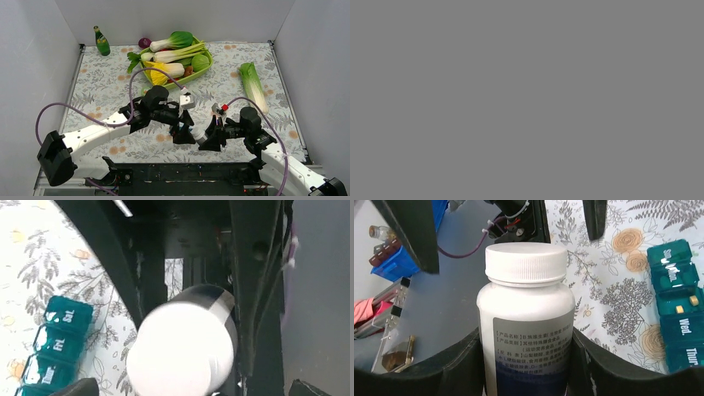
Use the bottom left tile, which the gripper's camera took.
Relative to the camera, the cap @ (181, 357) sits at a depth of 14 cm.
